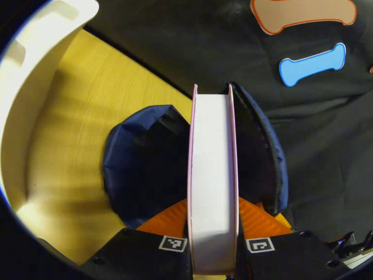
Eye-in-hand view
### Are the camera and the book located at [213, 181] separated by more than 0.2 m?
No

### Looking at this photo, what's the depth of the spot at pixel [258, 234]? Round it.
0.07 m

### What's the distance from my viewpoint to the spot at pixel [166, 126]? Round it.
0.30 m

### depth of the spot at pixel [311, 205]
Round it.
0.70 m

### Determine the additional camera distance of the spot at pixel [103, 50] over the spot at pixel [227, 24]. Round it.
0.04 m

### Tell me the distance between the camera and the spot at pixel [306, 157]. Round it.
0.55 m

